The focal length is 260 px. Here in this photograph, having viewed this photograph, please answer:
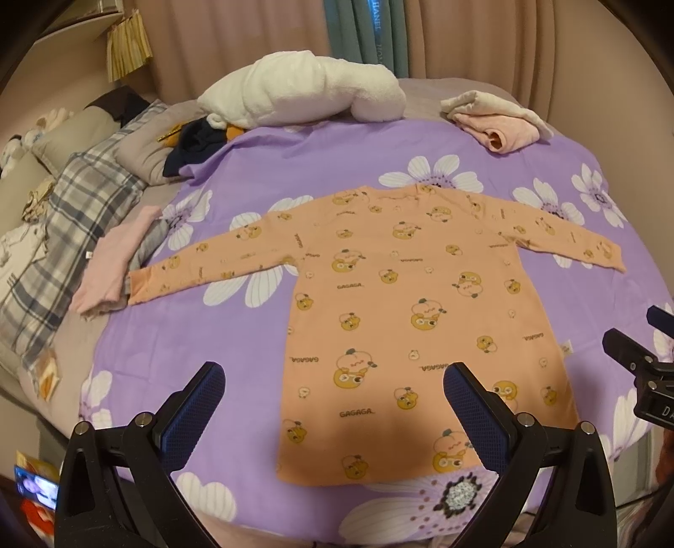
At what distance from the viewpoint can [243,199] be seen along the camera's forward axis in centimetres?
51.8

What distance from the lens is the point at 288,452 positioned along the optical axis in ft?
0.75

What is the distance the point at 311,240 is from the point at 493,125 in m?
0.53

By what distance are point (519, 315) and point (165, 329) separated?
52.5 centimetres

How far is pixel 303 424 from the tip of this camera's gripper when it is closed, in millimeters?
163

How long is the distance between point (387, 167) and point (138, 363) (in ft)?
2.03

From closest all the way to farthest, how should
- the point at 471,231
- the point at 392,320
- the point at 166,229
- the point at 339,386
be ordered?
the point at 339,386
the point at 392,320
the point at 471,231
the point at 166,229

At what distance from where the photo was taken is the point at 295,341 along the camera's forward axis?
0.31 metres

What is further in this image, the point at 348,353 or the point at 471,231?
the point at 471,231

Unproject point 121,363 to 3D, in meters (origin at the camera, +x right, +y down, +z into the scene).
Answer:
(-0.364, 0.126, 0.314)

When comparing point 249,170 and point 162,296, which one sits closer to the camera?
point 162,296

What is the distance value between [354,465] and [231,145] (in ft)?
2.27

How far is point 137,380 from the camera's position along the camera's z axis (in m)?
0.30

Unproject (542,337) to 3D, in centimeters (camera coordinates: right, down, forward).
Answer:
(27.6, 6.5, 26.3)

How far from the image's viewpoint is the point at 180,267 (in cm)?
41.9

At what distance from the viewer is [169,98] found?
1.00 meters

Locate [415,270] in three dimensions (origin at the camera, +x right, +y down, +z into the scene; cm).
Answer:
(11.0, -2.6, 35.1)

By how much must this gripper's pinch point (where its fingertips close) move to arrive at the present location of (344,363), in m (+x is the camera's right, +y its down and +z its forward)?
(0.009, 0.050, 0.155)

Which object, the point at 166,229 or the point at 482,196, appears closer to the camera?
the point at 482,196

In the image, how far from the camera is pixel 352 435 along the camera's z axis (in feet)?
0.77

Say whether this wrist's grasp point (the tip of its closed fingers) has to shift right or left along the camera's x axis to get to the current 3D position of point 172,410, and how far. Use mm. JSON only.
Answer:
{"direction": "left", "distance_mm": 56}

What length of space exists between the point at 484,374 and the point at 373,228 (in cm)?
27.6

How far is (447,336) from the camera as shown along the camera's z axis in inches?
11.38

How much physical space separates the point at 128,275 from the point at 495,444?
1.859 ft

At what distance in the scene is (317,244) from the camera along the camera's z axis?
401 millimetres

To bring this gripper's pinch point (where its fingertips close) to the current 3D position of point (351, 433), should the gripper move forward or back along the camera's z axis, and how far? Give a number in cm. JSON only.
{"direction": "forward", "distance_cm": 10.6}

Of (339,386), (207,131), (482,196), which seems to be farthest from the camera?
(207,131)
